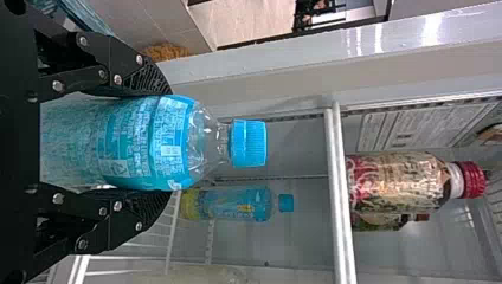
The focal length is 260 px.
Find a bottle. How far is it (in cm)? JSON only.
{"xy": [147, 143], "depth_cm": 14.1}
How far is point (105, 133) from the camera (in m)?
0.14
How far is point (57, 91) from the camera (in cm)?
9.8
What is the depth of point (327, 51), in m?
0.25
